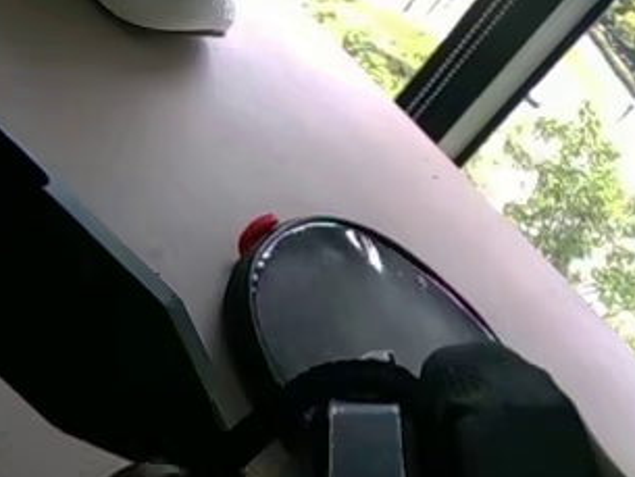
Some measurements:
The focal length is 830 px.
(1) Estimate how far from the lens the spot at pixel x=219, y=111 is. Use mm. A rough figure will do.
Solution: about 468 millimeters
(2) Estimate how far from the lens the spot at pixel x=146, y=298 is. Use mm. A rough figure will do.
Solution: about 128 millimeters
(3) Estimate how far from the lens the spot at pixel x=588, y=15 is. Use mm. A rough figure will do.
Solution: about 859 millimeters
